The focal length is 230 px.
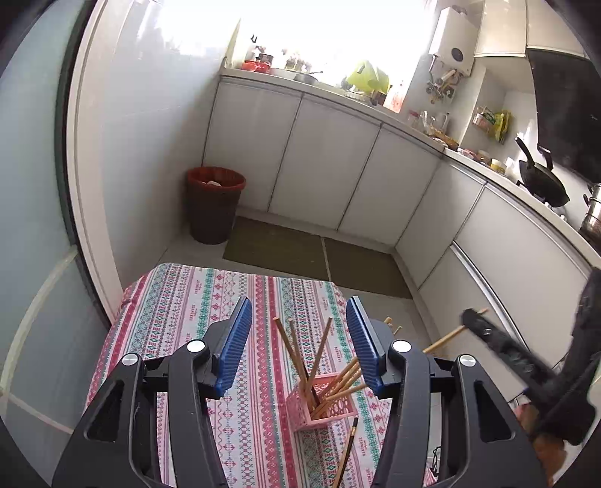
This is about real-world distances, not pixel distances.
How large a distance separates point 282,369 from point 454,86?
2.016 meters

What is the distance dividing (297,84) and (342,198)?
61.9 centimetres

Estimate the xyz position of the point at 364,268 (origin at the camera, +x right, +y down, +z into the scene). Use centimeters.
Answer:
(35.1, 12.2, 122.9)

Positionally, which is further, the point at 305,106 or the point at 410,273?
the point at 410,273

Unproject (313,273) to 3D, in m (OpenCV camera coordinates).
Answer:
(0.063, 0.126, 1.071)

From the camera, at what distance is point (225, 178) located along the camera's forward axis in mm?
1027

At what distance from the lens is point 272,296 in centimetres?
52.5

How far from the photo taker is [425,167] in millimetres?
1063

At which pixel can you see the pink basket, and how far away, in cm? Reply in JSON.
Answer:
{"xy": [326, 407], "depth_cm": 29.4}

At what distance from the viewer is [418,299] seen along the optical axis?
106.3 centimetres

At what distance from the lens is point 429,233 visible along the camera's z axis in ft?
3.487

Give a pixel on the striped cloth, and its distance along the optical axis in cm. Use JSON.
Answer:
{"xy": [180, 300], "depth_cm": 43.8}

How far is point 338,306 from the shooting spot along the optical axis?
0.569 m

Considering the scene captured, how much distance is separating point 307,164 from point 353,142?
0.812 feet

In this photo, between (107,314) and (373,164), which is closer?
(107,314)

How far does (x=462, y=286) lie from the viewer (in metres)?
0.769

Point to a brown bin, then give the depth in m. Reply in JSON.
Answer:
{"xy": [215, 205], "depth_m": 0.892}

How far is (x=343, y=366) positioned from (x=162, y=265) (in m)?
0.478

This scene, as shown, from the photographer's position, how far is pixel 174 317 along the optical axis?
0.402 meters

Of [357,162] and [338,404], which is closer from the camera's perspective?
[338,404]
